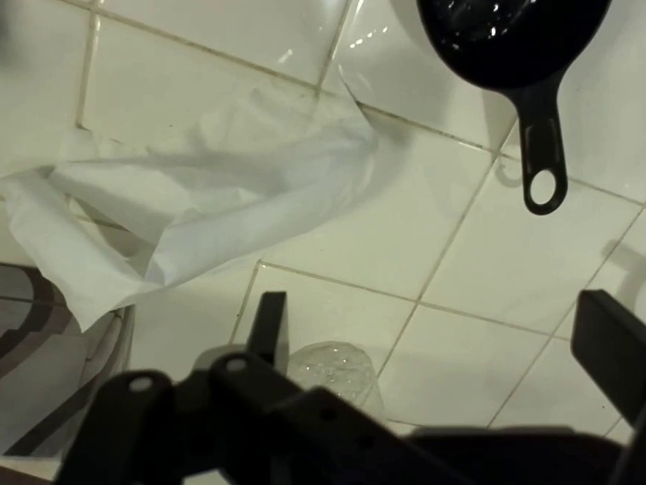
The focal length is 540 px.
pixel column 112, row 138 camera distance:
11.2 in.
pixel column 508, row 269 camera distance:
13.8 in.
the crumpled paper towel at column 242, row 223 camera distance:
11.6 in.
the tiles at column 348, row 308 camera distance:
13.9 in.
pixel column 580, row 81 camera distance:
11.4 in.
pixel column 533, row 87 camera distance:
9.5 in.
